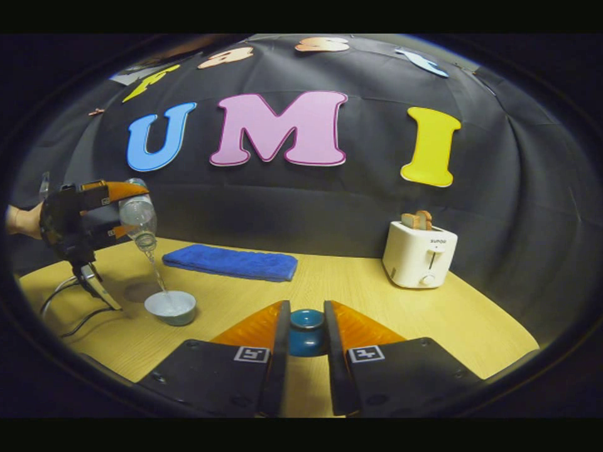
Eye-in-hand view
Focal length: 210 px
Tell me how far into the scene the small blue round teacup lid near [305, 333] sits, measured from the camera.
11.0 centimetres from the camera.
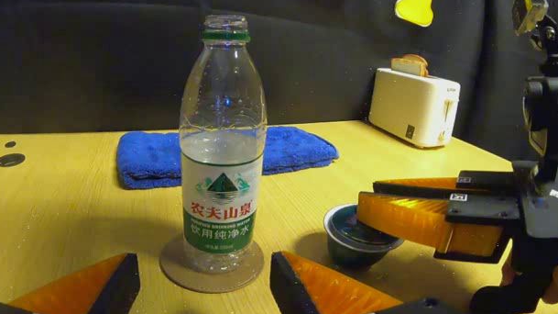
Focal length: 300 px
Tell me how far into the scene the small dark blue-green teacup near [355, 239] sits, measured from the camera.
25.0 centimetres from the camera.
